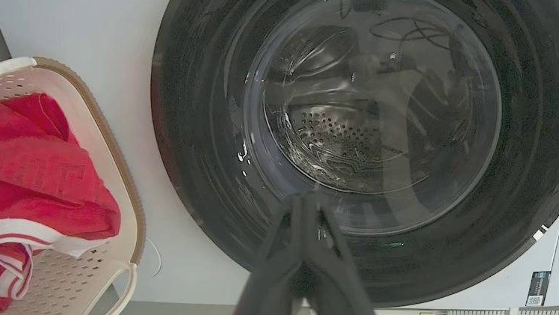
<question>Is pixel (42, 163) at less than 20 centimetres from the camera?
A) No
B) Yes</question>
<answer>A)</answer>
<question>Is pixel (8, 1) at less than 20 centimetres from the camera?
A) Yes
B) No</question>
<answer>B)</answer>
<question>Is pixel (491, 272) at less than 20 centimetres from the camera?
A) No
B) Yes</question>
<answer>A)</answer>
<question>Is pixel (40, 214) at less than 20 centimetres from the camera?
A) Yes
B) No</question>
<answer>B)</answer>
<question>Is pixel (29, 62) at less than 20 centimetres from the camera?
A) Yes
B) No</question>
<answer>B)</answer>
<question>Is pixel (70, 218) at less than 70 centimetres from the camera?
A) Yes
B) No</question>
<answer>A)</answer>
